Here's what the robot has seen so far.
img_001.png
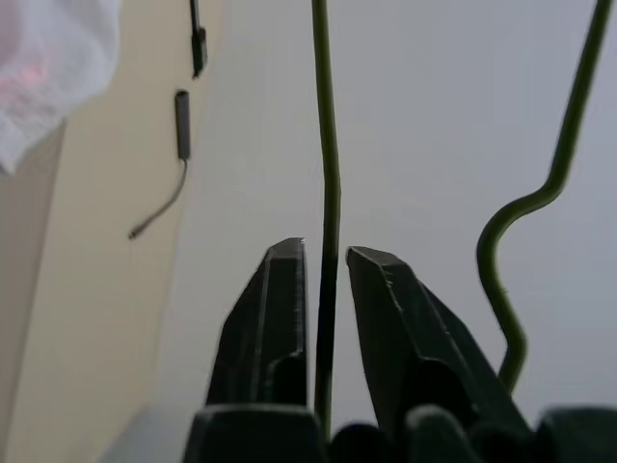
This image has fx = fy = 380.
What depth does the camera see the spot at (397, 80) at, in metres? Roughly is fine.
0.61

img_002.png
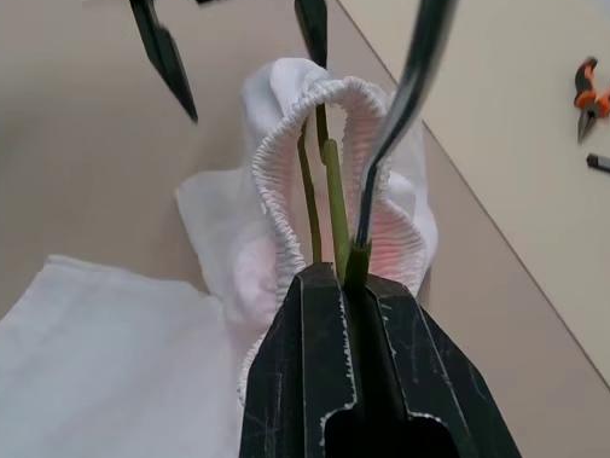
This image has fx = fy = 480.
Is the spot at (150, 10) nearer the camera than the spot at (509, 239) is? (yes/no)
yes

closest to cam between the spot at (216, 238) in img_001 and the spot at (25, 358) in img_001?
spot at (25, 358) in img_001

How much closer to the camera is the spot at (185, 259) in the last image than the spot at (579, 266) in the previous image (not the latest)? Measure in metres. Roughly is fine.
0.23

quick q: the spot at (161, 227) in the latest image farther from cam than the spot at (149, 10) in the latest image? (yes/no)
yes

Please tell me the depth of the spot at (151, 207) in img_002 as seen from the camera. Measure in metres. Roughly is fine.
0.38

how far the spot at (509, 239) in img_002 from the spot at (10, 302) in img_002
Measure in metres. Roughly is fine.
0.37

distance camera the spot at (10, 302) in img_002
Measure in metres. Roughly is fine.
0.32

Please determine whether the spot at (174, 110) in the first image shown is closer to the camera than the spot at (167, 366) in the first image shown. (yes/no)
yes

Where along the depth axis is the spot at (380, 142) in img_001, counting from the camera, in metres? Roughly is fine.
0.61

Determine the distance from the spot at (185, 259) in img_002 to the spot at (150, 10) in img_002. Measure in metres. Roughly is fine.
0.17

